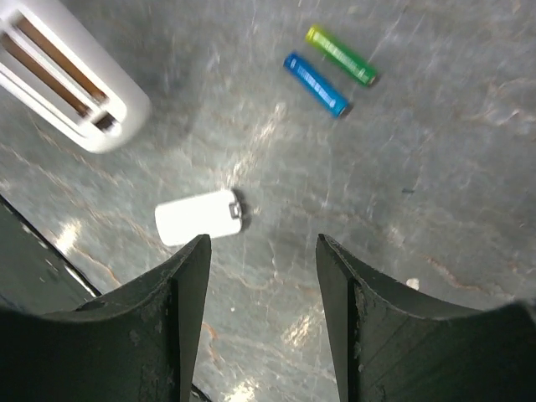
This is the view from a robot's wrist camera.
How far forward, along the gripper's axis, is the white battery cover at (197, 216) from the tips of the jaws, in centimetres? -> 4.2 cm more.
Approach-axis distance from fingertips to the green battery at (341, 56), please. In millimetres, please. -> 86 mm or so.
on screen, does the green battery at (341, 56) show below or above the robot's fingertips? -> In the photo, the green battery at (341, 56) is above the robot's fingertips.
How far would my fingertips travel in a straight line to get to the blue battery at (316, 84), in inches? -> About 3.6 in from the blue battery at (316, 84).
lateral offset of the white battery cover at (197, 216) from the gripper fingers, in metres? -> I'd say 0.040 m left.
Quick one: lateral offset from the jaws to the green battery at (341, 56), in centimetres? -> Roughly 4.3 cm right for the green battery at (341, 56).
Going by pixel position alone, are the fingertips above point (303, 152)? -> No.
